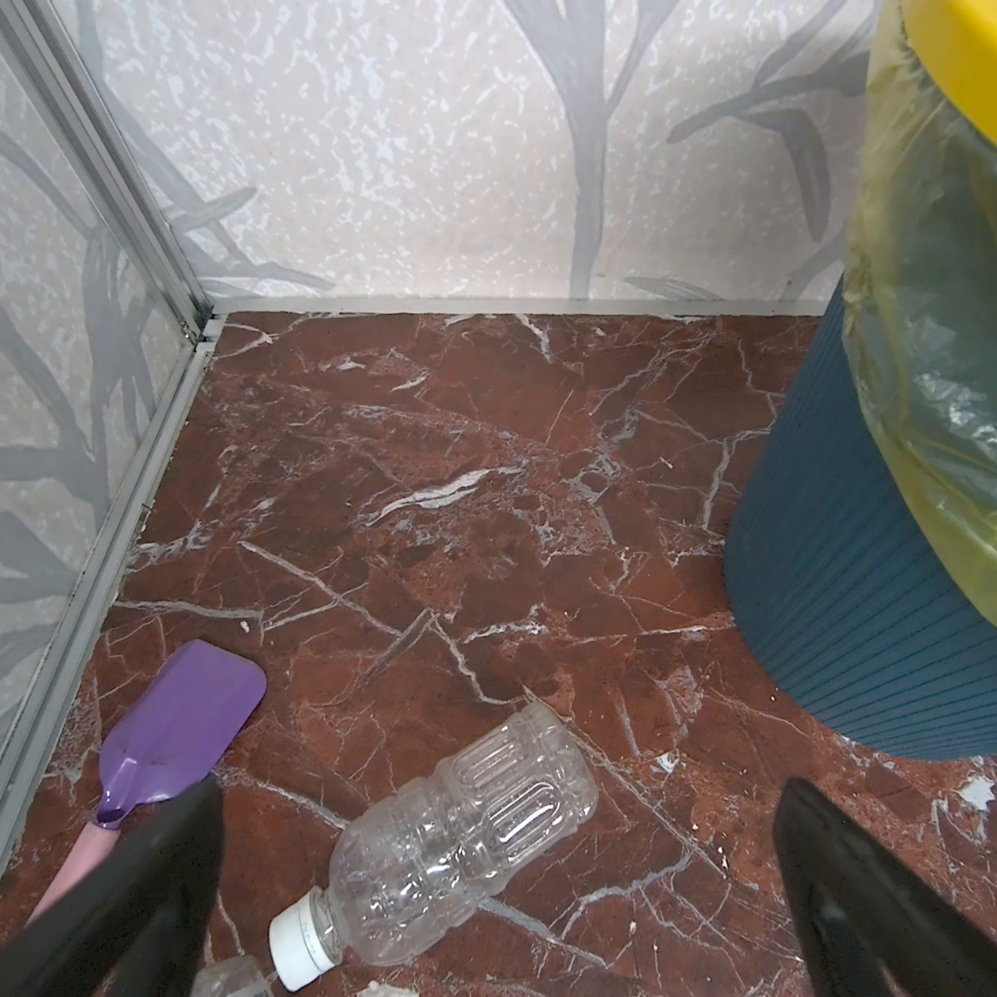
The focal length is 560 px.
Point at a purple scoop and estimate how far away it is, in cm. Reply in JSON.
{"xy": [165, 745], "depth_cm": 31.3}
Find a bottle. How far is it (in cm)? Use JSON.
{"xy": [437, 846], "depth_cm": 25.5}
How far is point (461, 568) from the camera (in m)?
0.390
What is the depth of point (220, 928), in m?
0.290
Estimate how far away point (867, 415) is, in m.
0.187
